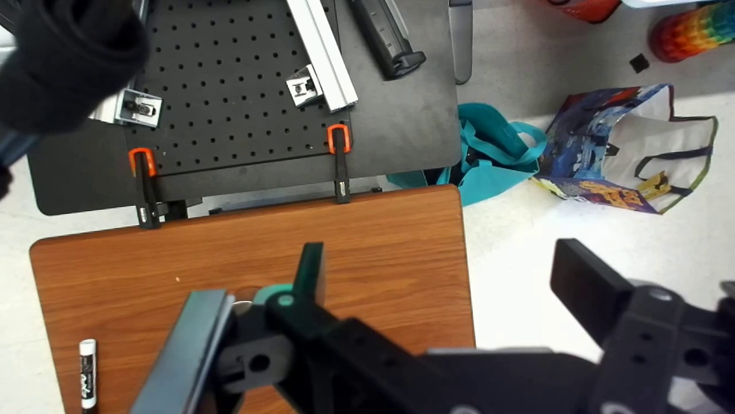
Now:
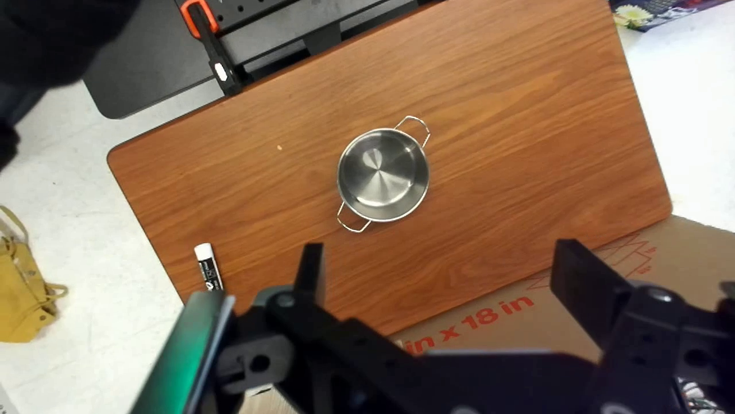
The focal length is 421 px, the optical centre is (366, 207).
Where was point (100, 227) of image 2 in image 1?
[31, 233]
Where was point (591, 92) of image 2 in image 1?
[436, 301]
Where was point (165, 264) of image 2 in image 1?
[53, 347]
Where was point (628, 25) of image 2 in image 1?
[550, 192]
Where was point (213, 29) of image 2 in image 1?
[151, 173]
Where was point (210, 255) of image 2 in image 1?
[92, 351]
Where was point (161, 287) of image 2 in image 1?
hidden
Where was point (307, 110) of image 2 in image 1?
[209, 256]
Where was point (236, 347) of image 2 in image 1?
on the gripper
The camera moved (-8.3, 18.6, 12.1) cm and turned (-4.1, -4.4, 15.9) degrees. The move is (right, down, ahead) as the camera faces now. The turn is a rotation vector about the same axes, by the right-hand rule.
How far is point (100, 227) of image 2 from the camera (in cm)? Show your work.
Match in image 1: (31, 233)
Lens distortion: small
Corrected for the turn = (31, 233) rotated by (4.1, 4.4, -15.9) degrees = (97, 283)
Parallax in y = 283 - 227 = 56 px
Pixels from centre = 283 - 207 = 76 px
Depth = (focal length * move down - pixels from centre * move ahead) / parallax = (421 * 18.6 - 76 * 12.1) / 56 = (7830.6 - 919.6) / 56 = 6911 / 56 = 123.4 cm
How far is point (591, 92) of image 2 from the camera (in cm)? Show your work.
Match in image 1: (436, 301)
Lens distortion: small
Corrected for the turn = (436, 301) rotated by (4.1, 4.4, -15.9) degrees = (488, 244)
Parallax in y = 244 - 92 = 152 px
Pixels from centre = 244 - 207 = 37 px
Depth = (focal length * move down - pixels from centre * move ahead) / parallax = (421 * 18.6 - 37 * 12.1) / 152 = (7830.6 - 447.7) / 152 = 7382.9 / 152 = 48.6 cm
